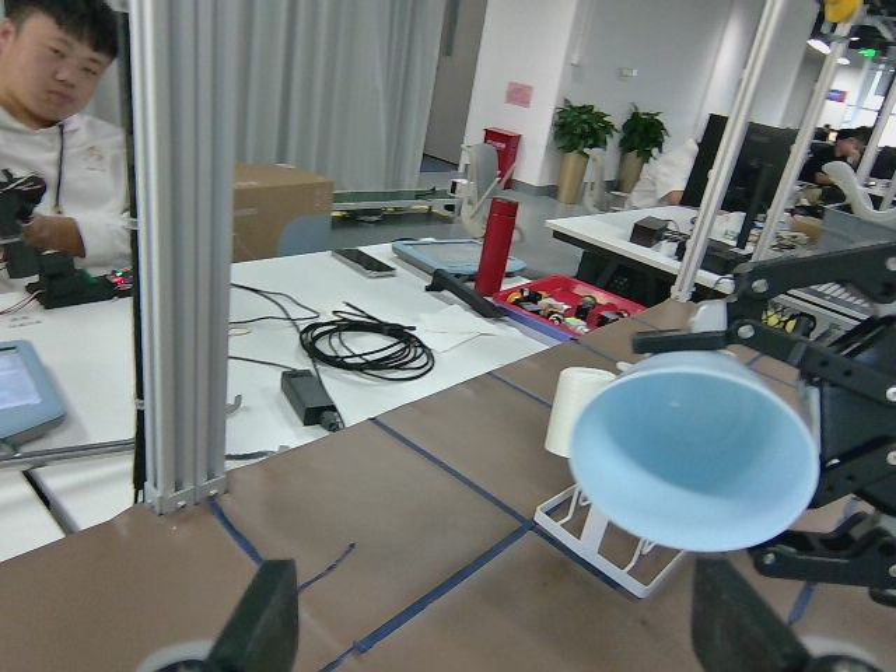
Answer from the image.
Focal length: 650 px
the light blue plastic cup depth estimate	28.1 centimeters
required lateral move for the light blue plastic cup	right
